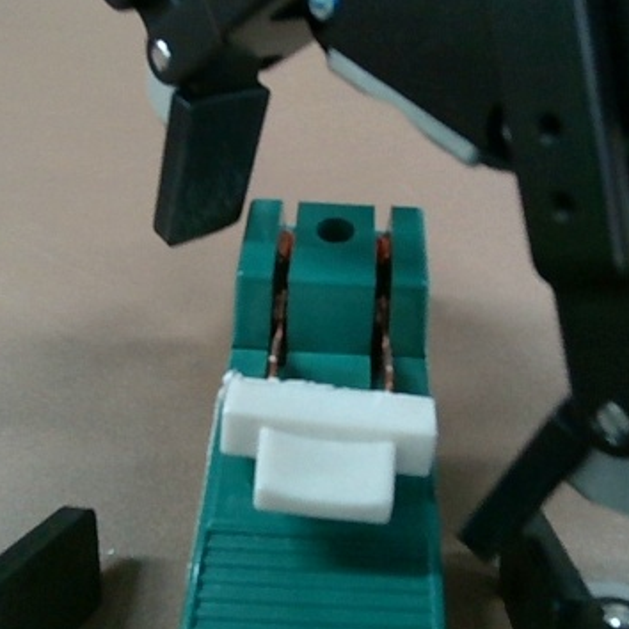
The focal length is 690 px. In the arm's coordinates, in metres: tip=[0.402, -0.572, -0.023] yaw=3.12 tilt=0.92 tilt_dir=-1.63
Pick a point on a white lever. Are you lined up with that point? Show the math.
White lever: pixel (329, 450)
Spot straight below the gripper: (294, 538)
Offset right in the image: about 0.007 m
Offset up in the image: about -0.014 m, after correcting for the viewing angle (in raw pixels, the point is above the landing spot)
Image right, in the arm's axes = (cos(yaw), sin(yaw)) = (cos(3.12), sin(3.12)) = (-1.000, 0.022)
Image up, in the arm's axes = (-sin(yaw), cos(yaw)) = (-0.022, -1.000)
Move = offset right * image right + offset up * image up = 0.007 * (-1.000, 0.022) + (-0.014) * (-0.022, -1.000) = (-0.007, 0.014) m
Target = tip + move = (0.402, -0.572) + (-0.007, 0.014) = (0.395, -0.558) m
Distance to move = sqrt((-0.007)^2 + 0.014^2) = 0.016 m
Lined up (within 0.02 m)? 0.016 < 0.02, so yes
